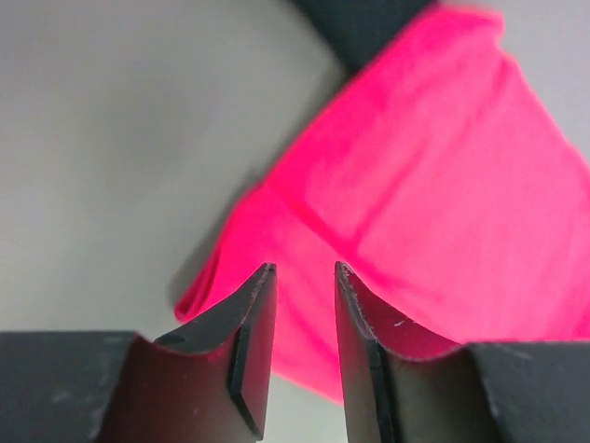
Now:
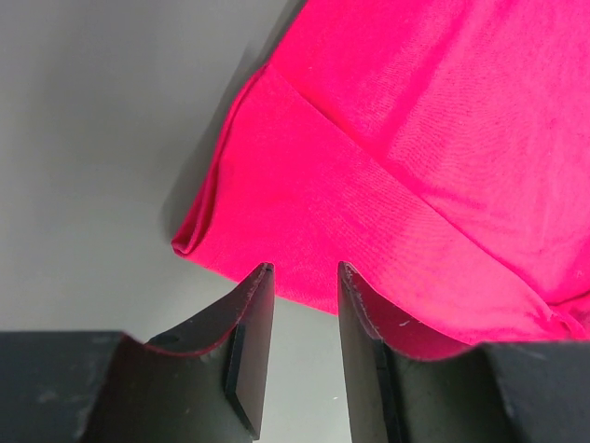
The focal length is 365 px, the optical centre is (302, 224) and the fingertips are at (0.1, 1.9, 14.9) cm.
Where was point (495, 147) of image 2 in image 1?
[452, 251]
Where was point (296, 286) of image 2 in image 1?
[284, 360]
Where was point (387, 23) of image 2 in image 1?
[361, 154]
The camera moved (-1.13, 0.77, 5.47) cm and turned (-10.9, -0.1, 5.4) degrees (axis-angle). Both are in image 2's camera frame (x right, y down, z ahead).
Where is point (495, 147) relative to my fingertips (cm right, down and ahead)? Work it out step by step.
Match in image 1: (452, 251)
Lens distortion: small
With the camera's turn undone = (452, 251) rotated by (10.9, 0.1, -5.4) degrees = (453, 167)
Disparity in x = 453 − 495 = -42 px
Pixels from centre = 453 − 302 = 151 px
Depth = (focal length × move right − pixels from centre × move ahead) ÷ disparity = (365 × (-1.13) − 151 × 5.47) ÷ (-42) = (-412.45 − 825.97) ÷ (-42) = -1238.42 ÷ (-42) = 29.5 cm
Right of the camera ≈ 15.8 cm
Down from the camera ≈ -6.3 cm
From the fingertips = (right, down, depth) − fingertips = (15.8, -6.3, 29.5) − (0.1, 1.9, 14.9) = (15.7, -8.2, 14.6) cm
Would the fingertips close on that exact spot? no
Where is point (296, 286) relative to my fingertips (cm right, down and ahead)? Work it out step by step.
Match in image 1: (284, 360)
Lens distortion: small
With the camera's turn undone = (284, 360) rotated by (10.9, 0.1, -5.4) degrees = (295, 286)
Disparity in x = 295 − 296 = -1 px, too small to triangulate
Estimated depth ≈ 23.7 cm
Right of the camera = (x − centre x) × depth ÷ focal length = (296 − 302) × 23.7 ÷ 365 = -0.4 cm
Down from the camera = (y − centre y) × depth ÷ focal length = (286 − 224) × 23.7 ÷ 365 = 4.0 cm
From the fingertips = (right, down, depth) − fingertips = (-0.4, 4.0, 23.7) − (0.1, 1.9, 14.9) = (-0.5, 2.1, 8.8) cm
Would the fingertips close on that exact spot? no
